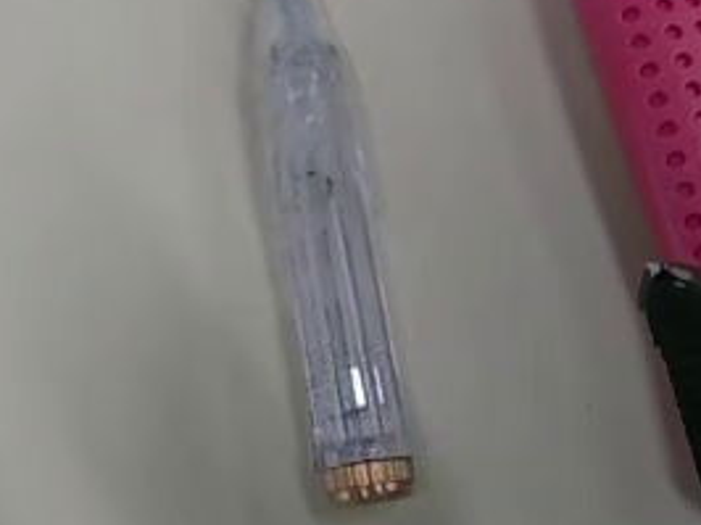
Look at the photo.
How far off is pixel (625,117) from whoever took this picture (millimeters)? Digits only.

157

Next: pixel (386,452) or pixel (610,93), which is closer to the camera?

pixel (386,452)

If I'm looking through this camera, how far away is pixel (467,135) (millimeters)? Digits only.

165

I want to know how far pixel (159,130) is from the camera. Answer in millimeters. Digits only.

162

